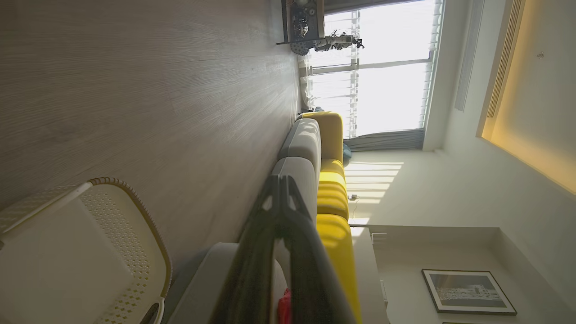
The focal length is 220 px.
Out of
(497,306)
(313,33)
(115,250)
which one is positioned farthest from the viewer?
(313,33)

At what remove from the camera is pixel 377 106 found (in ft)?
12.86

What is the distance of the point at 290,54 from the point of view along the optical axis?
9.701 feet

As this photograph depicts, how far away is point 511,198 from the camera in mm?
2470

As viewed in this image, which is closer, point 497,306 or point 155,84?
point 155,84

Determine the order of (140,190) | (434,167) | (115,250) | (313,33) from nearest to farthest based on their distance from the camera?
(115,250)
(140,190)
(313,33)
(434,167)

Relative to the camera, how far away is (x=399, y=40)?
3.48 m

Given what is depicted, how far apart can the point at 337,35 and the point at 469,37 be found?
6.676ft

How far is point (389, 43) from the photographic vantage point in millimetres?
3509

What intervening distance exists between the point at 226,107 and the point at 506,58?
3.58 metres

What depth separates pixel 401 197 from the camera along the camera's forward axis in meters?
2.81

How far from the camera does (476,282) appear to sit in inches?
79.85

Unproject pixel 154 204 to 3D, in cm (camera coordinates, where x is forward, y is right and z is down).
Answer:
(63.3, -38.2, 14.1)

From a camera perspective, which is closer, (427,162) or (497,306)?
(497,306)

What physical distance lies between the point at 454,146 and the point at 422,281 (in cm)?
259.2

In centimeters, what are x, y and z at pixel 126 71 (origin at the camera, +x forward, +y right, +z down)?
(55.1, -40.8, -21.6)

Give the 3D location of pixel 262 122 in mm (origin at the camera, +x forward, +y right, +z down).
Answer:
(1673, -179, -254)

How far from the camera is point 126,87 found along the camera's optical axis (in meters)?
0.55

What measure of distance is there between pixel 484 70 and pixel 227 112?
3.73 metres

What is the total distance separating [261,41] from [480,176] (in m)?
3.46

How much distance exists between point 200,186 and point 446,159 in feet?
13.78

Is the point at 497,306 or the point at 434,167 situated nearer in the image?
the point at 497,306

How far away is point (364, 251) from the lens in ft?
6.75
